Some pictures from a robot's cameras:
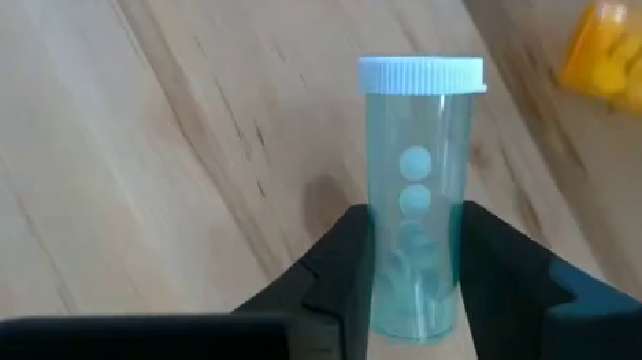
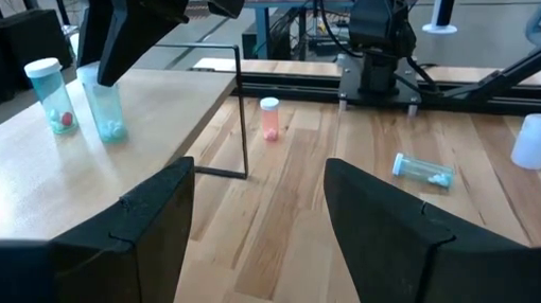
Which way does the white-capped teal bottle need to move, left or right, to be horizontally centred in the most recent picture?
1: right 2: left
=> 1: right
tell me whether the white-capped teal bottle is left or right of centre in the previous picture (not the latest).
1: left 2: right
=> 2: right
